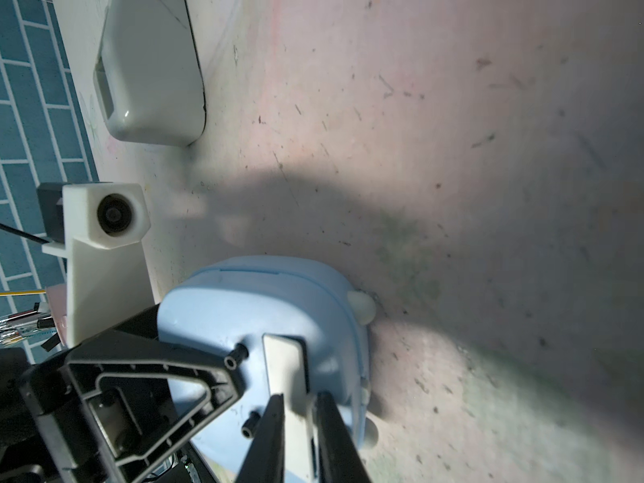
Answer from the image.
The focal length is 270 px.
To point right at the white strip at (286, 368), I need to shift 0.003 m to the left and 0.007 m up.
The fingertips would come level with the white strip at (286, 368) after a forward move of 0.009 m.
